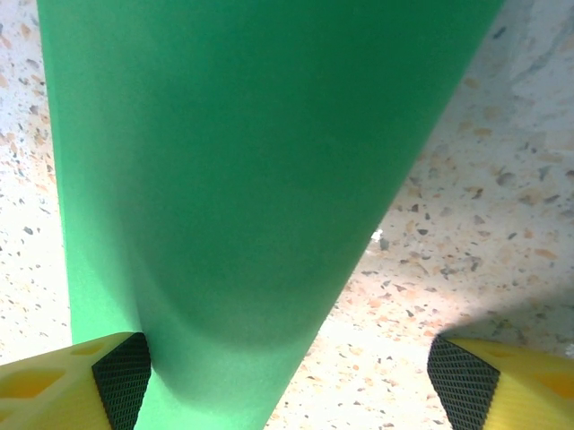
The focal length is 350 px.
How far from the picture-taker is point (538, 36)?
0.05 m

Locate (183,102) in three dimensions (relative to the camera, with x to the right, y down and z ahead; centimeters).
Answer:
(-2.2, -2.4, 7.3)

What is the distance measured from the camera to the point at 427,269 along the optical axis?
7.9cm

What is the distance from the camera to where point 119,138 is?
0.08 meters

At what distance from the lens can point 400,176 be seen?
70 millimetres

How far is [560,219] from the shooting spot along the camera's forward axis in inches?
2.56

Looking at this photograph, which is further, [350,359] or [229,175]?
[350,359]

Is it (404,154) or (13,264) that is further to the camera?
(13,264)

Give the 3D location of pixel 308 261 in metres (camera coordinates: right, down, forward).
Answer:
(0.005, 0.010, 0.083)

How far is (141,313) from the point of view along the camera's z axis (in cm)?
11.2

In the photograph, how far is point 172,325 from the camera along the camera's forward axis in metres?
0.11

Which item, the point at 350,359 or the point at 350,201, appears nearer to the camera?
the point at 350,201

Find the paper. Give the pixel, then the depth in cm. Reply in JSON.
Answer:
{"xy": [233, 179], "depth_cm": 7.8}

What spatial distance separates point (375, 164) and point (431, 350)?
5.5 cm

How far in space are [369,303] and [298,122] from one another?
49 millimetres

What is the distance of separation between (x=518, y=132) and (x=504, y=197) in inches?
0.50

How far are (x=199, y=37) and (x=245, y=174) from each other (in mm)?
28

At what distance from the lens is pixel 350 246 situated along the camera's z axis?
8.0 centimetres
